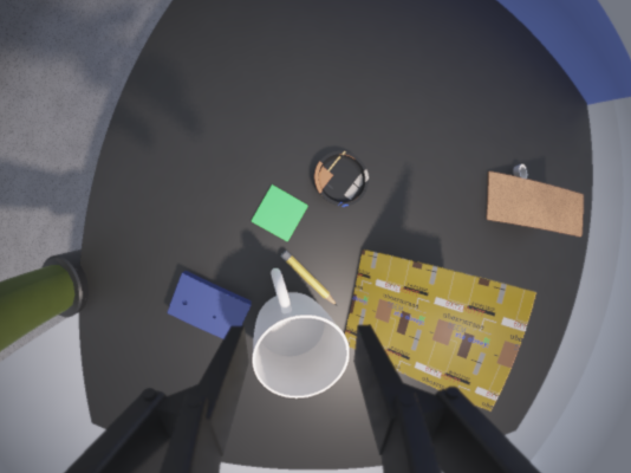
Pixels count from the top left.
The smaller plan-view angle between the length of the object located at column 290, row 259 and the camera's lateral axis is 46°.
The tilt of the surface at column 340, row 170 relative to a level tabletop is 0°.
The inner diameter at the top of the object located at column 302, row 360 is 0.09 m.
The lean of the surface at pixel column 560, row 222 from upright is 65°.
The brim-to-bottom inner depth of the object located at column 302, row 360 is 0.08 m.
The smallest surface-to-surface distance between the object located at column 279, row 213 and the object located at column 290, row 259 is 0.01 m.
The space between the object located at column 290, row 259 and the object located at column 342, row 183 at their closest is 0.08 m.
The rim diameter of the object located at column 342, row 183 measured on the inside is 0.06 m.
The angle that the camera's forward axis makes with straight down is 13°.
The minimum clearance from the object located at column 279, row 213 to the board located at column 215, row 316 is 0.09 m.
